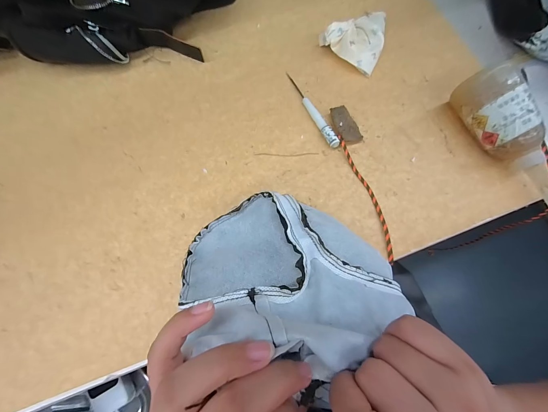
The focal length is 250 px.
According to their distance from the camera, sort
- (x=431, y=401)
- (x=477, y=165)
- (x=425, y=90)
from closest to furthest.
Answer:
(x=431, y=401)
(x=477, y=165)
(x=425, y=90)

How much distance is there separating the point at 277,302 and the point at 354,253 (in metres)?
0.08

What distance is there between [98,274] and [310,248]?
24.8cm

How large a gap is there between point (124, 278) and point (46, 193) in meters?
0.16

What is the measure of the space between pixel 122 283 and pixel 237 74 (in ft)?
0.99

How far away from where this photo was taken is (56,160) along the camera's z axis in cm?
33.6

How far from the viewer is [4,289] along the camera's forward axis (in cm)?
29.4

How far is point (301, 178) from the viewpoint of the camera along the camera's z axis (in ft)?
1.01

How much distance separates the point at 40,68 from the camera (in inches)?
14.34

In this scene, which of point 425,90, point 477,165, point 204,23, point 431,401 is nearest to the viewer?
point 431,401

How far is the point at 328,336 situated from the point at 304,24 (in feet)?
1.38

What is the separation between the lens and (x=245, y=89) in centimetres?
35.1

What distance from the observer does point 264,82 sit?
35.2 cm

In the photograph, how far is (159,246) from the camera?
0.30m

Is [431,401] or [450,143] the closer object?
[431,401]

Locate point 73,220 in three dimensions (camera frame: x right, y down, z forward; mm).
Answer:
(-242, 18, 315)

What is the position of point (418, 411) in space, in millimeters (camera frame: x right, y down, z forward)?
(66, 93, 112)

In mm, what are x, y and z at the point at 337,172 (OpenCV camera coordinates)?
(79, -42, 309)

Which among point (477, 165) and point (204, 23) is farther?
point (204, 23)

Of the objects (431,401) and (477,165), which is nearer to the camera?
(431,401)

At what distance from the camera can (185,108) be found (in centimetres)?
34.7

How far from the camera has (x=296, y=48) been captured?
368 millimetres

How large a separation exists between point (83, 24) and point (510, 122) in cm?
52.3
